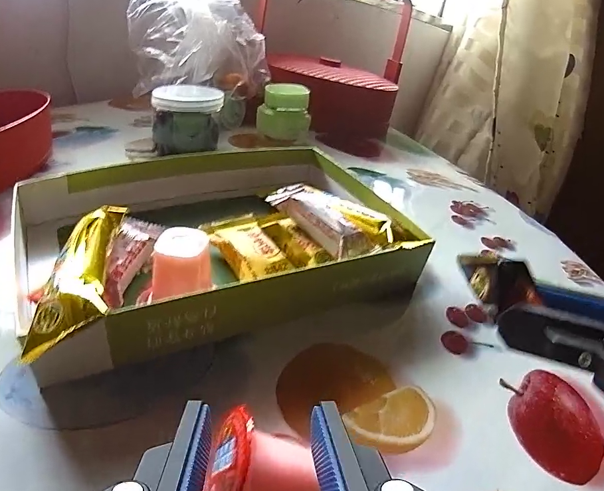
[request] How distant is pixel (265, 332) from pixel (63, 375) in centimetres?
[reply] 10.6cm
[request] quick q: pixel (192, 60) farther from cam than pixel (418, 453)? (yes/no)
[reply] yes
[request] depth of pixel (399, 434) relative to pixel (79, 304), how much more
(Unit: centimetres)
[reply] 5.3cm
[request] i need the depth for pixel (567, 106)
(Unit: centimetres)
[reply] 66.8cm
